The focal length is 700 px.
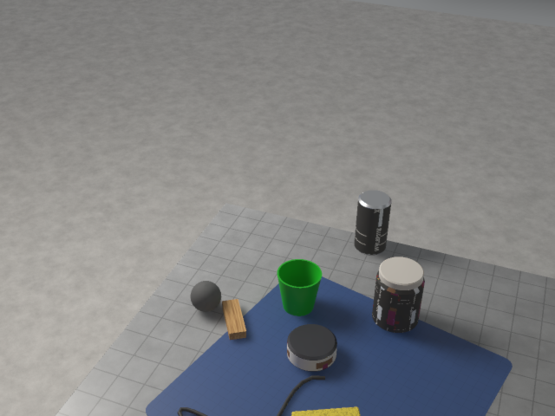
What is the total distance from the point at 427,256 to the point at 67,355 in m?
1.424

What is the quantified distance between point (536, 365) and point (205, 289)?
0.589m

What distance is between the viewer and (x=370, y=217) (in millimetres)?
1388

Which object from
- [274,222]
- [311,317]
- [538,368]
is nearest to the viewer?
[538,368]

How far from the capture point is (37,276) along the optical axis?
8.865 ft

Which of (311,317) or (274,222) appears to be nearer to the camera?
(311,317)

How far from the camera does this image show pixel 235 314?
1.273 m

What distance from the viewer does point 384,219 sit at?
1.396m

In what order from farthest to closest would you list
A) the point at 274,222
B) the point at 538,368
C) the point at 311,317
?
the point at 274,222, the point at 311,317, the point at 538,368

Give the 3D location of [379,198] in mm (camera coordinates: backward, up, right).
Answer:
(-1400, 20, 202)

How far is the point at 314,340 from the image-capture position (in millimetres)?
1194

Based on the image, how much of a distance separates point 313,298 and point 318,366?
144 mm

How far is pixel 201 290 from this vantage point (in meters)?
1.269

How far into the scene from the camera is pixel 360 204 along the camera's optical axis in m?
1.393

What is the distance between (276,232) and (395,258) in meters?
0.335

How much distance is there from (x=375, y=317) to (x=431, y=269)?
0.208 m

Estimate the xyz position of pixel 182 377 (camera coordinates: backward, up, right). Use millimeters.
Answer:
(-1169, -281, -158)

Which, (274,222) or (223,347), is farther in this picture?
(274,222)

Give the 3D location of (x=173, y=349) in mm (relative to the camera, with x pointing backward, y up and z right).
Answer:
(-1221, -246, -181)

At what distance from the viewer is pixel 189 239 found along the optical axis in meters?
2.903

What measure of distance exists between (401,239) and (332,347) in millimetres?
1790

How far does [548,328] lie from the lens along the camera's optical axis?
1.275 meters
